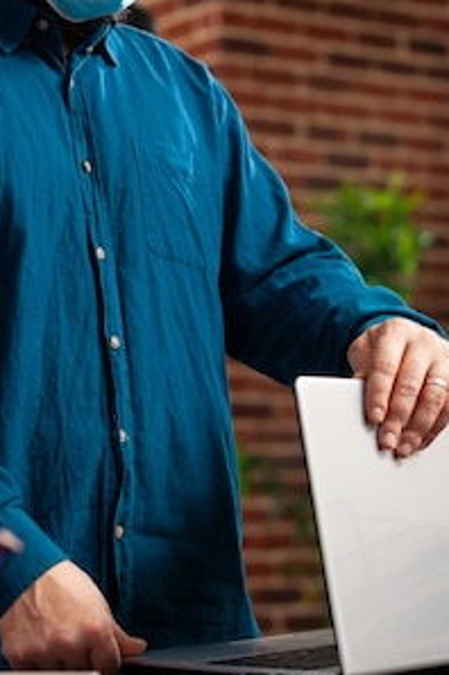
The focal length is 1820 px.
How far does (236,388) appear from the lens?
5610 millimetres

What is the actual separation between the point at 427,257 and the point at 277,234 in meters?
4.32

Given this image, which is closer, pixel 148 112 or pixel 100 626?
pixel 100 626

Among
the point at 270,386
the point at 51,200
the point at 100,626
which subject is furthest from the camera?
the point at 270,386

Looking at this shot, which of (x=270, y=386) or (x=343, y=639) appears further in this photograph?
(x=270, y=386)

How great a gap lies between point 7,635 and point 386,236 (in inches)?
167

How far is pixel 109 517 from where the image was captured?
5.42 feet

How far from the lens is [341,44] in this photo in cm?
595

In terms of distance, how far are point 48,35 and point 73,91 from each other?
6 cm

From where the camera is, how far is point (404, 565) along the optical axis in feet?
4.64

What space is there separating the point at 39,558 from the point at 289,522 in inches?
172

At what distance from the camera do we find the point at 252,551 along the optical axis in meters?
5.60

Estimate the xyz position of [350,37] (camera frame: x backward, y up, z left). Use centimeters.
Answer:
(-597, 99, -41)

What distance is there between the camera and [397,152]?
239 inches

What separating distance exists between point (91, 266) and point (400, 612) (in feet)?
1.53

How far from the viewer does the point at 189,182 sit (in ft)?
5.85

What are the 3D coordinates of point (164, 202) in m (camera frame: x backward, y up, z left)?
(-1.75, 0.13, 0.06)

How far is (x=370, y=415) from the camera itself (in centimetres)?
143

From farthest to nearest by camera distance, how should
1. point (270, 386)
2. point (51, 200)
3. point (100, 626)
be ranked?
point (270, 386) → point (51, 200) → point (100, 626)

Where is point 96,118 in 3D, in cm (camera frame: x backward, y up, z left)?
(-174, 21, 12)

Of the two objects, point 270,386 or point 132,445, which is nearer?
point 132,445

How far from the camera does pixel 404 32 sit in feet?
20.1

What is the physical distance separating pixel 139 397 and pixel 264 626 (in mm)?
3983
